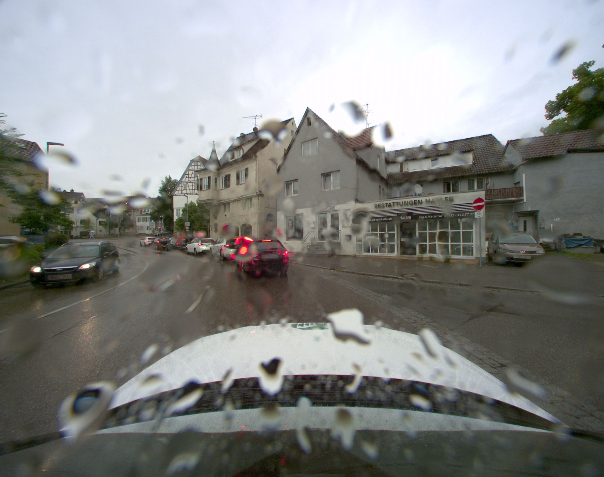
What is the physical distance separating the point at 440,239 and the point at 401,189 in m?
11.8

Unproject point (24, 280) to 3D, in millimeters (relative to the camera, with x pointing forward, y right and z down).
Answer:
(9079, -11330, 1698)

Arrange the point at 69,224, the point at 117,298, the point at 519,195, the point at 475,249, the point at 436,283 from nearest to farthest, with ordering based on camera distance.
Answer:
the point at 117,298, the point at 436,283, the point at 475,249, the point at 69,224, the point at 519,195

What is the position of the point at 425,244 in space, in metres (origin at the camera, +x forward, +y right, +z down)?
(13.13, 6.95, 0.44)

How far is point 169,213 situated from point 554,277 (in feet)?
260

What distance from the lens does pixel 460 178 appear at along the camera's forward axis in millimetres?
20930

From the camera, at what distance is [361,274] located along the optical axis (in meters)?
8.93

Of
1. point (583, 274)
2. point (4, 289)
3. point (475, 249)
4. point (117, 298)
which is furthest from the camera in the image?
point (475, 249)

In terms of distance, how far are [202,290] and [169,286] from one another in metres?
1.47

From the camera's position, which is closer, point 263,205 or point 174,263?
point 174,263

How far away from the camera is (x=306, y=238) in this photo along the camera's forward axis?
58.9ft

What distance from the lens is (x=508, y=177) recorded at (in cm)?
1937

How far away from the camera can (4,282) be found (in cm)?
846

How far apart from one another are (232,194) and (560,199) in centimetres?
2824

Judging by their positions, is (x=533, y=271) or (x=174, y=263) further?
(x=174, y=263)

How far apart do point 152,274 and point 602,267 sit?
64.9 ft

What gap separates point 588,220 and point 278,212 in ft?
76.4

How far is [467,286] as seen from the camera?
6982 mm

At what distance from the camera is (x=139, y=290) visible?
695cm

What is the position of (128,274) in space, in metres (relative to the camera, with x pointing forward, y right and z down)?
(10.24, -8.07, 1.67)

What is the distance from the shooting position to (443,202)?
41.6 ft

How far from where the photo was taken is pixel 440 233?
13.0 meters

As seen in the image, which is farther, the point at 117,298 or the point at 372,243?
the point at 372,243
